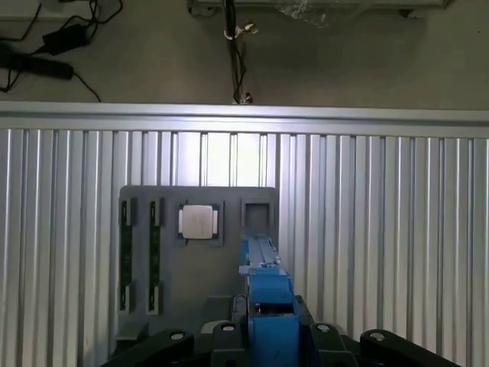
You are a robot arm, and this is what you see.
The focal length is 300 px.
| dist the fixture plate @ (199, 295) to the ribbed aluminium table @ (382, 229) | 26 cm. |
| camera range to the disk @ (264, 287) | 12 cm. |
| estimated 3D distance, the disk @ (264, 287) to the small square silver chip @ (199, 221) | 26 cm. |
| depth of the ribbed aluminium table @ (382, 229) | 40 cm. |
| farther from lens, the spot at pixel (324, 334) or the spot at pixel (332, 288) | The spot at pixel (332, 288). |
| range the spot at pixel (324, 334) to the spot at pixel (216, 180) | 31 cm. |
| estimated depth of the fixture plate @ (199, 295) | 39 cm. |
